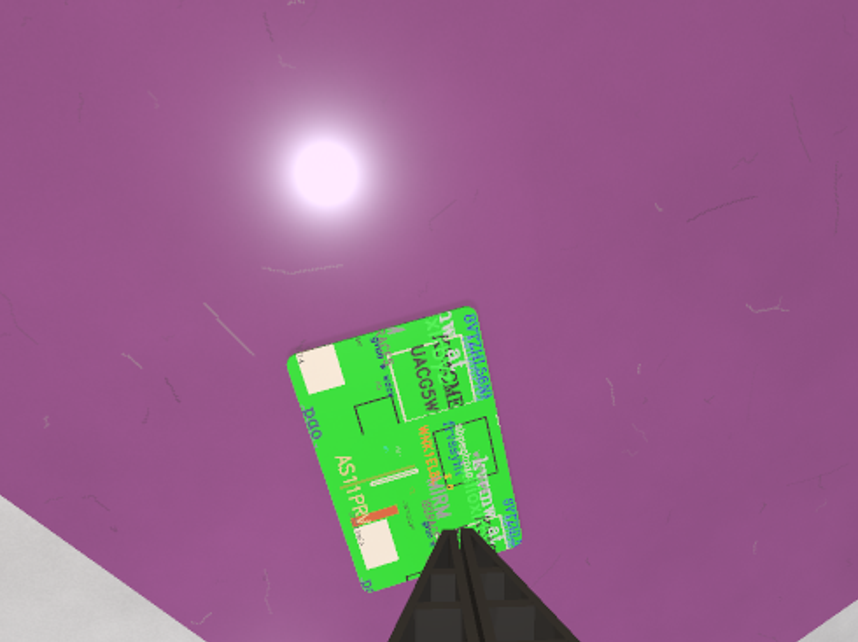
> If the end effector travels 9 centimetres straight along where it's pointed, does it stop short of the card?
no
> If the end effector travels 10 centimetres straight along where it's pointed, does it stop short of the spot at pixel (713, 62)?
no
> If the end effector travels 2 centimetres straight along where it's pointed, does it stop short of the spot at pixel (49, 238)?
yes
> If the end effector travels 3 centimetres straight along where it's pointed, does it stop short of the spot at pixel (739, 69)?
yes
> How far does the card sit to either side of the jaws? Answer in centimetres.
left by 0.9 centimetres
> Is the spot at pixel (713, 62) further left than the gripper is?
no
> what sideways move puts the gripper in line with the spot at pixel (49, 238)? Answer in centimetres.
left by 9.4 centimetres
